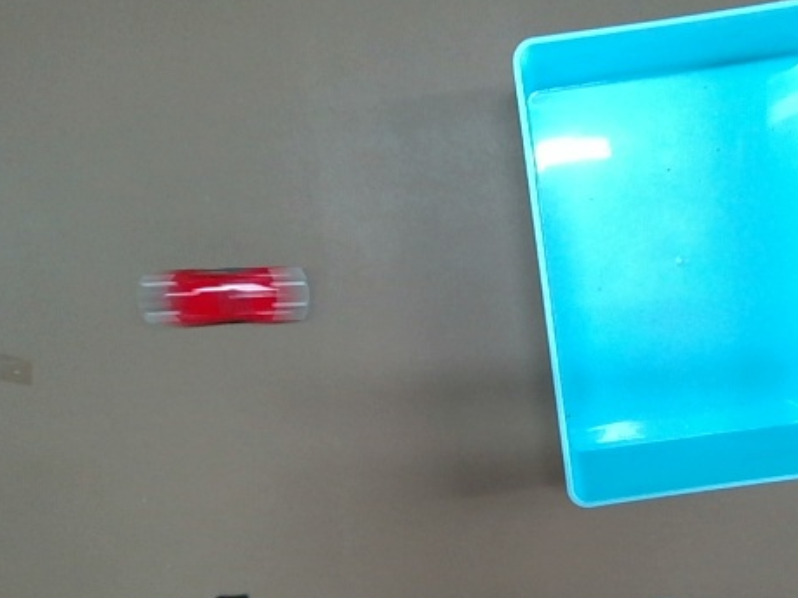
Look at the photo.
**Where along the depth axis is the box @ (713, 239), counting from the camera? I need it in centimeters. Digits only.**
54.6

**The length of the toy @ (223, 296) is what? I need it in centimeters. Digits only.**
14.1

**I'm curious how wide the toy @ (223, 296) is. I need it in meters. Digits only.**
0.044

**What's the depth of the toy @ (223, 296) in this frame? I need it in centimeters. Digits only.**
55.3

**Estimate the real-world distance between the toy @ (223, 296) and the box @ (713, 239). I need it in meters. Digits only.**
0.404

